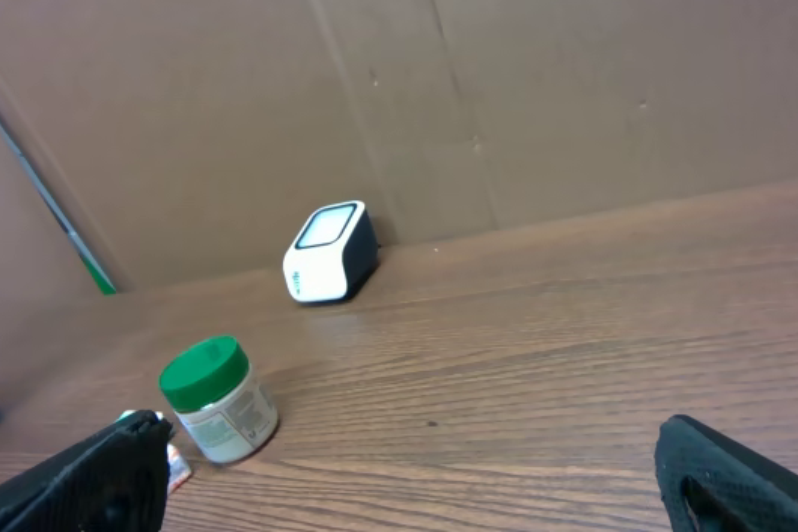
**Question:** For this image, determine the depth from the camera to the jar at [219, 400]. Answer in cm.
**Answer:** 37.1 cm.

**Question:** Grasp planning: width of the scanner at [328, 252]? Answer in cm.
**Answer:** 12.7 cm.

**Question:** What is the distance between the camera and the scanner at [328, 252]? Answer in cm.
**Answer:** 58.1 cm.

